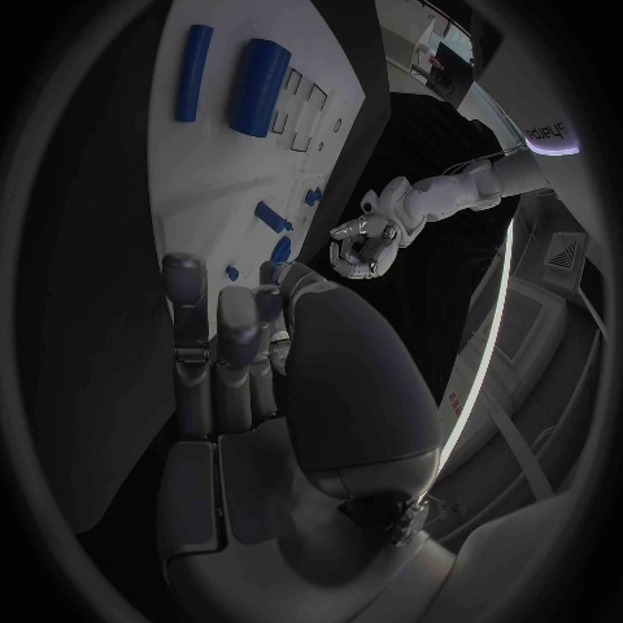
1. Guess how far point 360,158 is from the lens. (Unit: centimetres) Tell me briefly.
Roughly 49.0 cm from the viewpoint.
2. Which of point 445,297 or point 296,118 is the shorter distance from the camera? Answer in a sentence.
Point 296,118 is in front.
3. Find the distance between point 296,118 and point 417,309. (Unit: centimetres) Answer in a sentence.
That's roughly 105.1 cm.
4. Would you say point 151,340 or point 161,212 is farther from the camera? Answer in a sentence.
I'd go with point 151,340.
5. Do you think point 345,203 or point 417,309 is closer to the camera? Tell me briefly.
Closer: point 345,203
6. Not the pixel distance, the real one: how far is point 360,158 from point 151,340, in centimetres? Tell me briefly.
About 66.1 cm apart.
